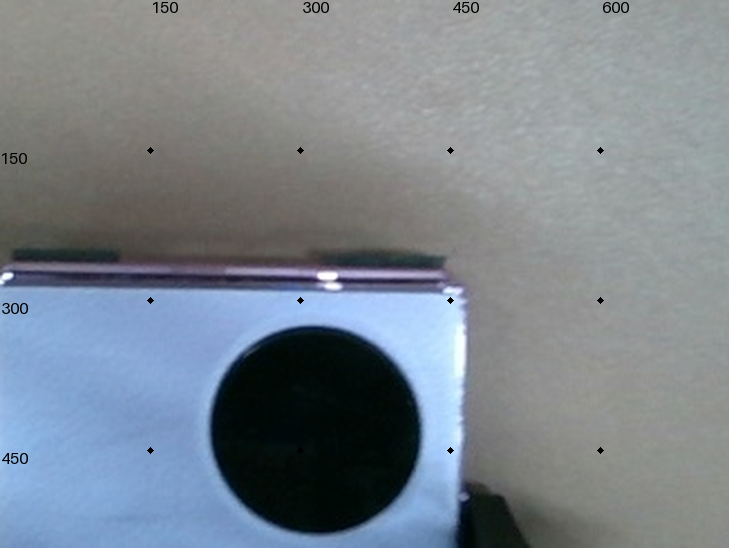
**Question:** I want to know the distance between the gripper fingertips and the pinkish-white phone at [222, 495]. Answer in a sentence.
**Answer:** The gap from the gripper tips to the pinkish-white phone at [222, 495] is around 0.035 meters.

